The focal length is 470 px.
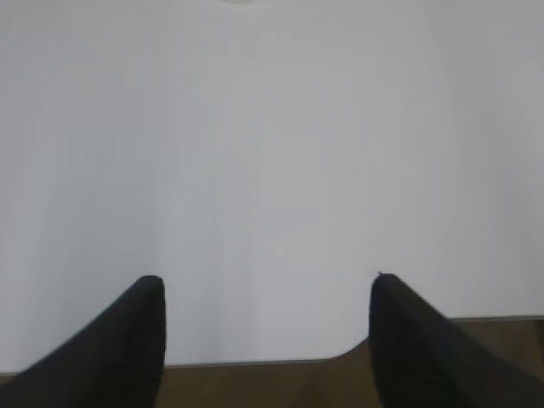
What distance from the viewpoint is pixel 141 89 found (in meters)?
0.420

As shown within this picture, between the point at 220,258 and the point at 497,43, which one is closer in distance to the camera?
the point at 220,258

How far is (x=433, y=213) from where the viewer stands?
0.393 metres

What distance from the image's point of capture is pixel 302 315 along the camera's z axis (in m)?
0.346

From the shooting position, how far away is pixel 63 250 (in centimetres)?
35.0

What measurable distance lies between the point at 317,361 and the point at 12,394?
29.6cm

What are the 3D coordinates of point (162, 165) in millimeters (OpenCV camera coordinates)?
(-90, -32, 388)

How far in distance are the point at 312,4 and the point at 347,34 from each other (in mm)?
52

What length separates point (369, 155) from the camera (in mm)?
412

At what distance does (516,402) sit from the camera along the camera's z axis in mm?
71

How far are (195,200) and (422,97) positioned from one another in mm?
235

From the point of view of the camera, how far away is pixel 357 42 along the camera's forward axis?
18.55 inches

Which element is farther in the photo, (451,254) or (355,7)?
(355,7)

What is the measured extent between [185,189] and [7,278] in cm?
14.2

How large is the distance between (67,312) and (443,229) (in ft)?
0.954

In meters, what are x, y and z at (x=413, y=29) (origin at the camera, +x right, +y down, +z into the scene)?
(0.144, -0.179, 0.486)

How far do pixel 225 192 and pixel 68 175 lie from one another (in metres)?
0.125

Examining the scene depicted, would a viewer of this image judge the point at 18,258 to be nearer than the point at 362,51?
Yes

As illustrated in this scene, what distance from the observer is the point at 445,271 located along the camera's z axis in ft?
1.220

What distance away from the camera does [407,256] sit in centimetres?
37.4

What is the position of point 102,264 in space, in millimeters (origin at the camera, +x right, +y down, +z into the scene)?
(-124, 44, 348)
